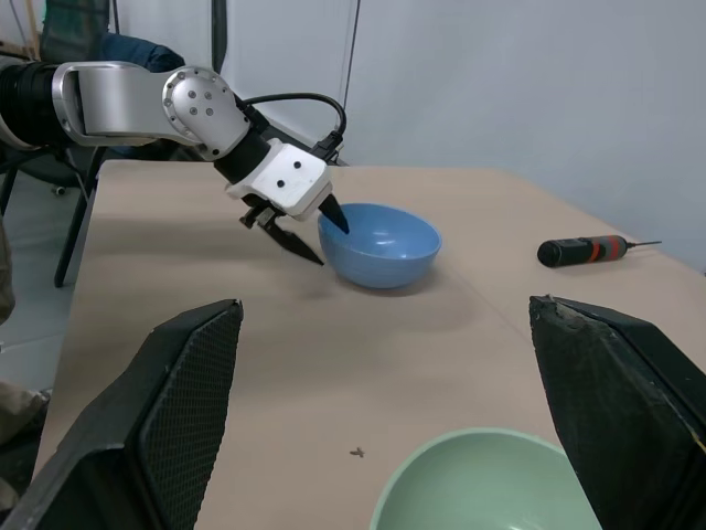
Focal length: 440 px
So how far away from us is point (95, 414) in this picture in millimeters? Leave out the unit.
61
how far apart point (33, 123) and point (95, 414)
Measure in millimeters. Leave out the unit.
365
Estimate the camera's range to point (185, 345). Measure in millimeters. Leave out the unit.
74
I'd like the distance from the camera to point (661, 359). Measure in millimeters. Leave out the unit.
66
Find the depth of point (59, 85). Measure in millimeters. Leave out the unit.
311
